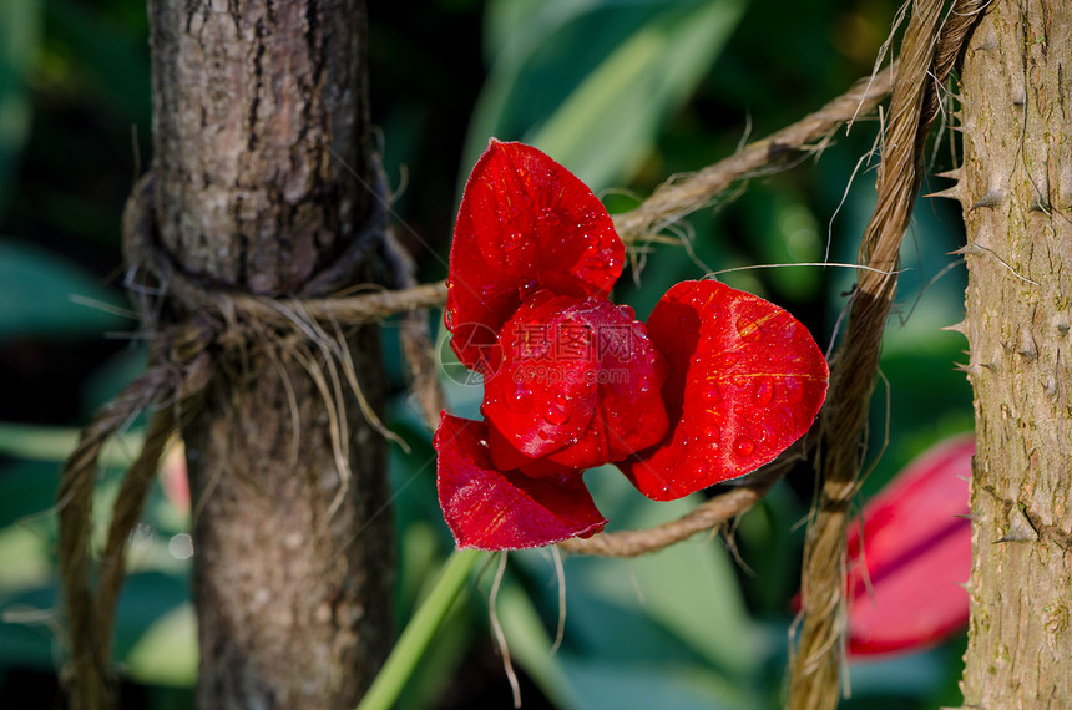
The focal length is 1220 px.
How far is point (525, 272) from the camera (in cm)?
25.4
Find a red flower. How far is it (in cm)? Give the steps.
Pixel: (596, 364)
Opposite edges: (450, 274), (760, 465)
Apparent size = √((760 − 450)² + (465 − 274)²) = 364 px
Actual size ≈ 7.3 cm
Depth = focal length × actual size / apparent size = 1220 × 7.3 / 364 = 24.5 cm
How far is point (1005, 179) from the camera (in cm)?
25.5
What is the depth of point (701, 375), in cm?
24.8
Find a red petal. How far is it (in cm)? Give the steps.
Pixel: (524, 243)
Opposite edges: (454, 350), (569, 173)
Apparent size = √((569 − 454)² + (350 − 173)²) = 211 px
Actual size ≈ 4.3 cm
Depth = focal length × actual size / apparent size = 1220 × 4.3 / 211 = 24.9 cm
